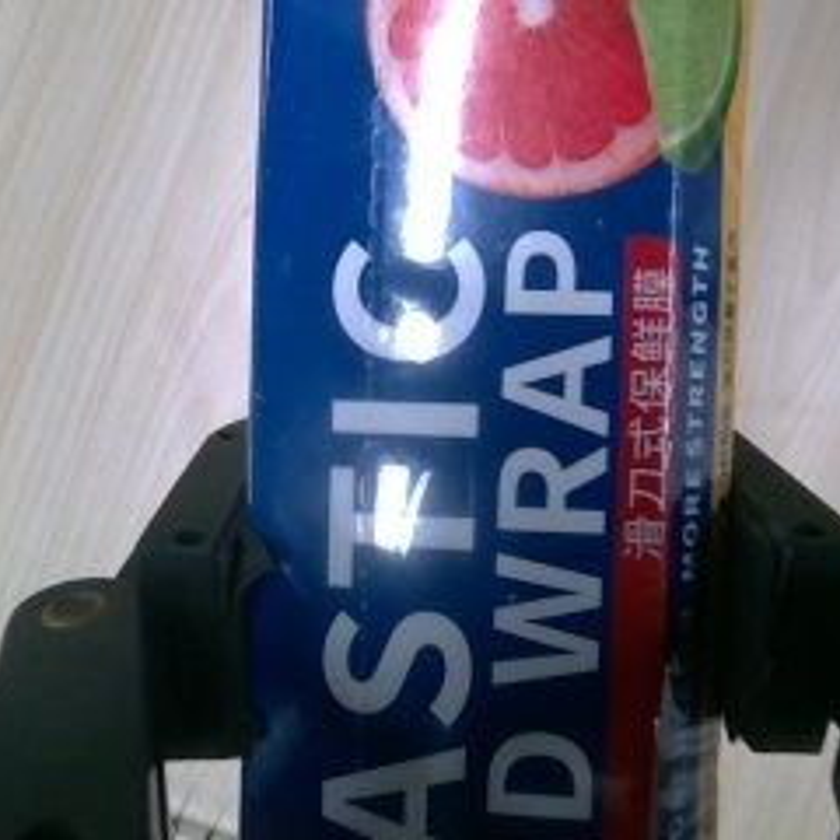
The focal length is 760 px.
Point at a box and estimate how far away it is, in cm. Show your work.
Location: (502, 141)
Edge pixels: (254, 412), (727, 427)
Apparent size = sqrt((727 - 254)^2 + (427 - 412)^2) = 473 px
True size: about 4.6 cm
Distance from the camera = focal length * true size / apparent size = 760 * 4.6 / 473 = 7.4 cm
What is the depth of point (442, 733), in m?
0.072
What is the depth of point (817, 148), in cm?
25.5
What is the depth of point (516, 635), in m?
0.071
